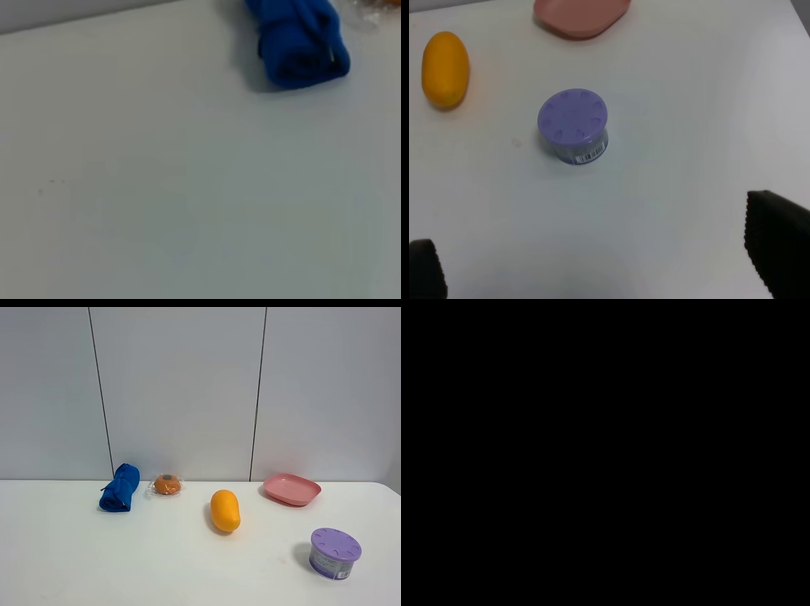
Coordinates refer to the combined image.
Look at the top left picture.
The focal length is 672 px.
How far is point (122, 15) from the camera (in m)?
0.496
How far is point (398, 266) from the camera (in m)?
0.347
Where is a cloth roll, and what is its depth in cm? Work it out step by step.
Location: (293, 36)
Opposite edges: (258, 39), (337, 17)
Size in pixels = √((337 - 258)² + (39 - 17)²) = 82 px
Actual size ≈ 5.1 cm
Depth = focal length × actual size / size in pixels = 672 × 5.1 / 82 = 41.8 cm
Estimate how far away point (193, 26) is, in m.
0.482
